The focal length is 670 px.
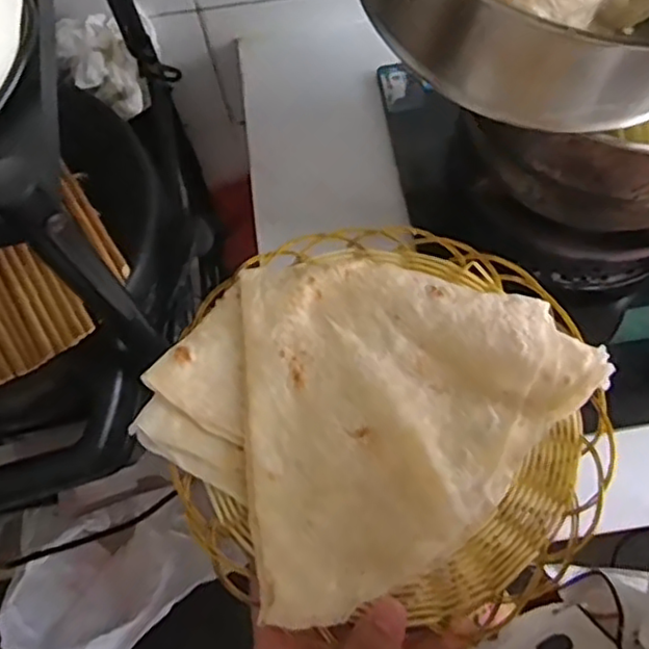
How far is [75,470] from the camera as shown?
0.54m

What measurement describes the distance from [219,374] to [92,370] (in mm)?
211

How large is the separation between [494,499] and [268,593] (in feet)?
0.40

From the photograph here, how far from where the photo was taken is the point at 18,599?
94.2cm

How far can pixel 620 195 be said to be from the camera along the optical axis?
0.48 metres

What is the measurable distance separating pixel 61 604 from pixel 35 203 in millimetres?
842

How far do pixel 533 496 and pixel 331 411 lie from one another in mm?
117

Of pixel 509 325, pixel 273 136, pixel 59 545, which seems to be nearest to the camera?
pixel 509 325

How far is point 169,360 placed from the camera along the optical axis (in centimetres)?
36.1

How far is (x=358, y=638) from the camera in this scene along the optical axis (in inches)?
12.32

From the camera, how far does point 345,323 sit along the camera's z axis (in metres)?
0.38

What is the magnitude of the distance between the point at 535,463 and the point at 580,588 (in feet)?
0.44

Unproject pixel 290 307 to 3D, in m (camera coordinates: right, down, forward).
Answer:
(-0.019, -0.010, 0.373)

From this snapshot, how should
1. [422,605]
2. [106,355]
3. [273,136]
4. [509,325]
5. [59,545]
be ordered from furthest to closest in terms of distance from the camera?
1. [59,545]
2. [273,136]
3. [106,355]
4. [509,325]
5. [422,605]

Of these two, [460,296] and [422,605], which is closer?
[422,605]

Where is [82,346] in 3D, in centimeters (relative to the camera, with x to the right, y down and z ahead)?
(-18.6, 1.7, 52.6)

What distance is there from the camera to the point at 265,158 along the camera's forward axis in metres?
0.71

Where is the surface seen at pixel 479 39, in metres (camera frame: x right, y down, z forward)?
(0.089, -0.163, 0.373)

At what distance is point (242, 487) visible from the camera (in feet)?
1.14

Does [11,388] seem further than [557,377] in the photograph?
Yes

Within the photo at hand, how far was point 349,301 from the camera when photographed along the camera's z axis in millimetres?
381

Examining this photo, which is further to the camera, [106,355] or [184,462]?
[106,355]
